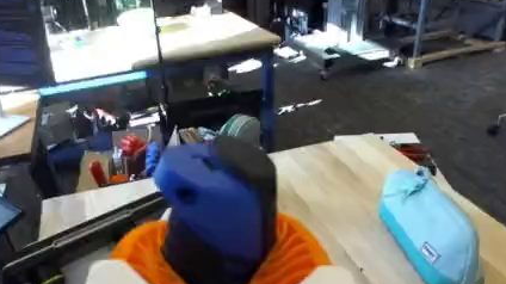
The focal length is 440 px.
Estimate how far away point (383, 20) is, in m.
3.634
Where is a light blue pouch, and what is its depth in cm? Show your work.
Location: (430, 226)
Opposite edges: (404, 251), (462, 211)
Size in the image = √((462 - 404)² + (251 - 211)²) = 70 px
True size ≈ 10.3 cm
Depth = focal length × true size / size in the image = 440 × 10.3 / 70 = 64.7 cm
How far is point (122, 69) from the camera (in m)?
2.226
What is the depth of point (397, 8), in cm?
361.9
